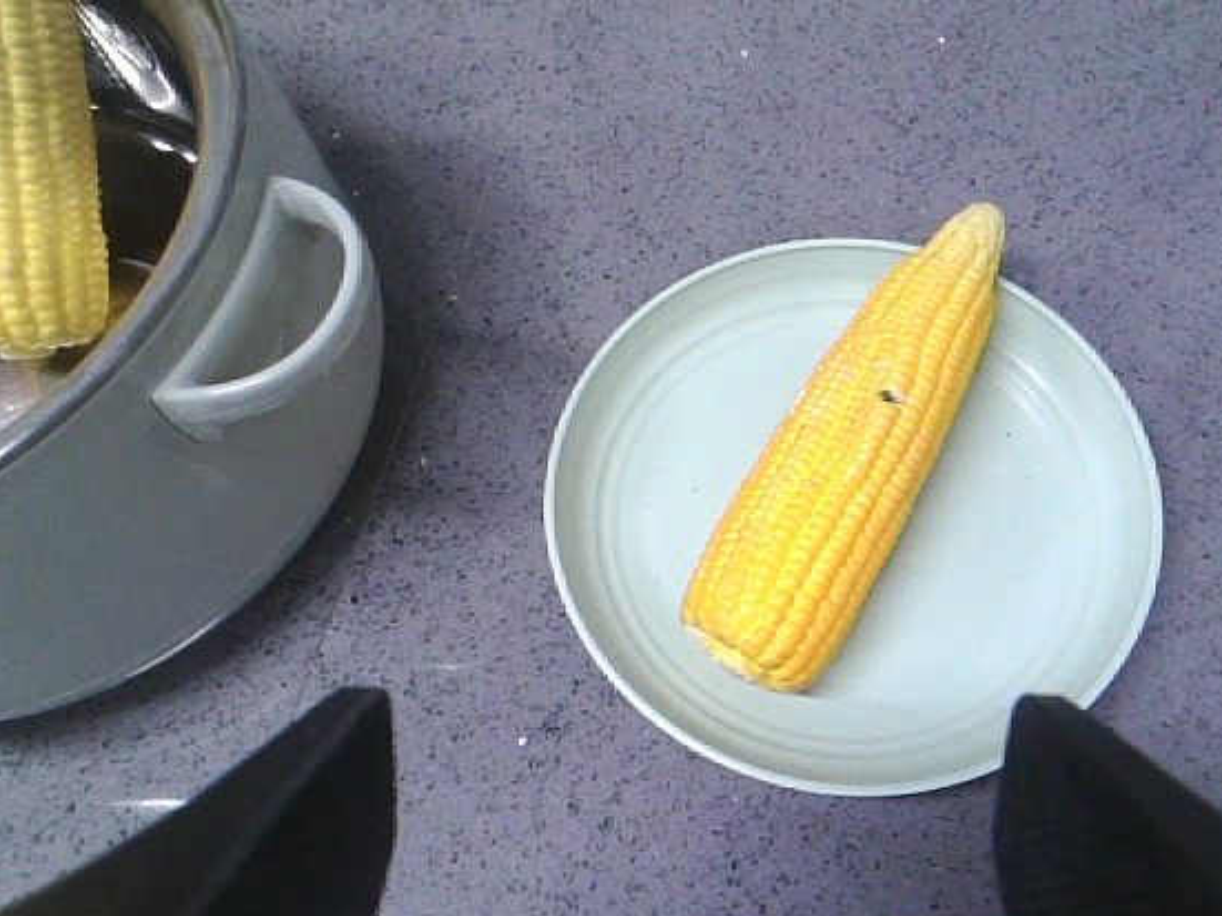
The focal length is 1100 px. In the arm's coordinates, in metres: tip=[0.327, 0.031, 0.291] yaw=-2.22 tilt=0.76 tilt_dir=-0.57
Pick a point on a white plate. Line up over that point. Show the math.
White plate: pixel (1012, 588)
Where the gripper would land: (748, 891)
Error right in the image ≈ 0.085 m
Error up in the image ≈ 0.092 m
Image right, in the arm's axes = (cos(yaw), sin(yaw)) = (cos(-2.22), sin(-2.22)) = (-0.605, -0.797)
Image up, in the arm's axes = (-sin(yaw), cos(yaw)) = (0.797, -0.605)
Move = error right × image right + error up × image up = 0.085 × (-0.605, -0.797) + 0.092 × (0.797, -0.605) = (0.022, -0.123) m
Target = tip + move = (0.327, 0.031) + (0.022, -0.123) = (0.349, -0.092) m
Length of the move = √(0.022² + (-0.123)²) = 0.125 m
Lined up to begin with (within 0.02 m)? 0.125 ≥ 0.02, so no
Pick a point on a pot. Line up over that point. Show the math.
Pot: pixel (189, 453)
Where the gripper would land: (748, 891)
Error right in the image ≈ -0.142 m
Error up in the image ≈ 0.102 m
Image right, in the arm's axes = (cos(yaw), sin(yaw)) = (cos(-2.22), sin(-2.22)) = (-0.605, -0.797)
Image up, in the arm's axes = (-sin(yaw), cos(yaw)) = (0.797, -0.605)
Move = error right × image right + error up × image up = -0.142 × (-0.605, -0.797) + 0.102 × (0.797, -0.605) = (0.167, 0.051) m
Target = tip + move = (0.327, 0.031) + (0.167, 0.051) = (0.494, 0.082) m
Length of the move = √(0.167² + 0.051²) = 0.175 m
Lined up to begin with (within 0.02 m)? 0.175 ≥ 0.02, so no
